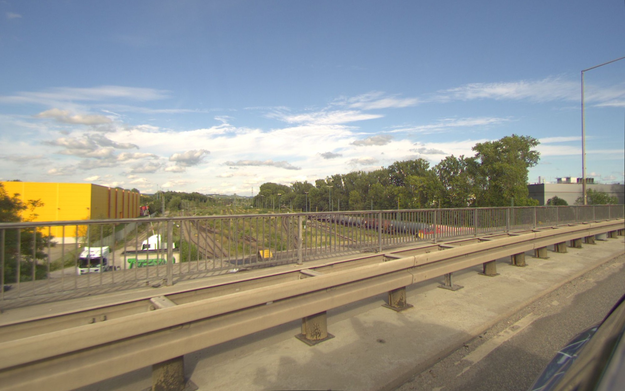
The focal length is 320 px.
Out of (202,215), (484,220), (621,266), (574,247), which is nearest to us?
(202,215)

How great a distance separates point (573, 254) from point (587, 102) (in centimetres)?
1569

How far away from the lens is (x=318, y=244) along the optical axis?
69.5 m

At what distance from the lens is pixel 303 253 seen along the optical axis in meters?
62.6

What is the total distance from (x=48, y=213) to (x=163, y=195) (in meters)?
57.4

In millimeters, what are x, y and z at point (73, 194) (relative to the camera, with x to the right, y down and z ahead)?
(-54847, 685, 75490)

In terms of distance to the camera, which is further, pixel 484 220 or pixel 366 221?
pixel 484 220

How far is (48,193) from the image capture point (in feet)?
242

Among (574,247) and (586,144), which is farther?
(586,144)

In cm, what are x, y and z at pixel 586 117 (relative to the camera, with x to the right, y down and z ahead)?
(1570, -403, 1822)

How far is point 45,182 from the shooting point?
73514 mm

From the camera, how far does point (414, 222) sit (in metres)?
8.84

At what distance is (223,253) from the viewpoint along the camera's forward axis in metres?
61.3

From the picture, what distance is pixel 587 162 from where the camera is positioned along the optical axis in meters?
18.2

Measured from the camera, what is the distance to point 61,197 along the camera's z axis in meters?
74.7

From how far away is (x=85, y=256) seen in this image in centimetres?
3671

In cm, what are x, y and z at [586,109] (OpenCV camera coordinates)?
(1571, -445, 1824)

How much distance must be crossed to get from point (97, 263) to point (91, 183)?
50.5 m

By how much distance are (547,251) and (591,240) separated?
3.88 meters

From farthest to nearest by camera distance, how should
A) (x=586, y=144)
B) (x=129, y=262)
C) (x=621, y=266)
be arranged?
(x=129, y=262)
(x=586, y=144)
(x=621, y=266)

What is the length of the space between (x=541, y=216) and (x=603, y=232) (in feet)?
12.5

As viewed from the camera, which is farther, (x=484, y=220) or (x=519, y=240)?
(x=484, y=220)

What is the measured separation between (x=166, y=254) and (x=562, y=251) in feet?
135
